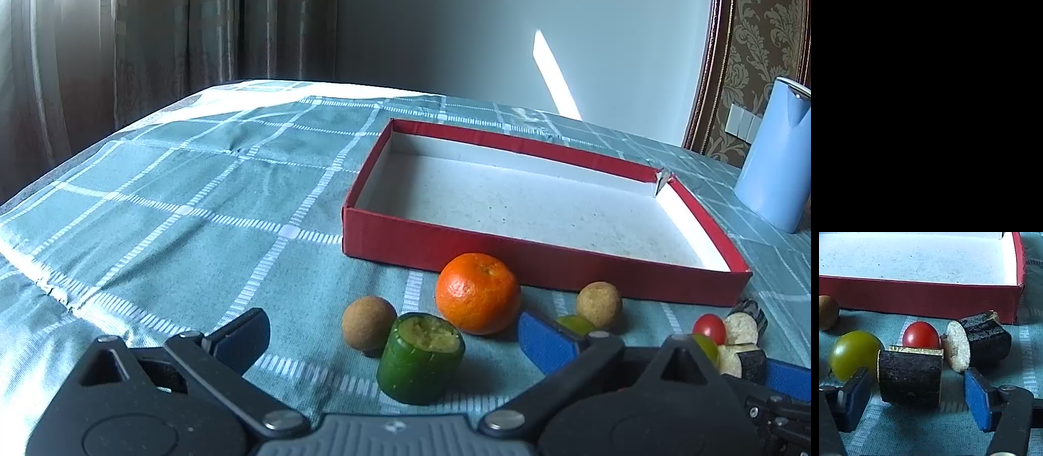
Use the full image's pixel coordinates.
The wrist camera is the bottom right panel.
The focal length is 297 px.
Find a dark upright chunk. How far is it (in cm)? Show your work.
Pixel: (910, 378)
Edges: (877, 374), (940, 380)
Apparent size = √((940 - 877)² + (380 - 374)²) = 63 px
Actual size ≈ 3.3 cm
Distance from the camera = focal length · actual size / apparent size = 297 · 3.3 / 63 = 15.6 cm
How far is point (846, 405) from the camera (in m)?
0.092
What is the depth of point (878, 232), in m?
0.391
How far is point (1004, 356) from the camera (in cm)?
17.8
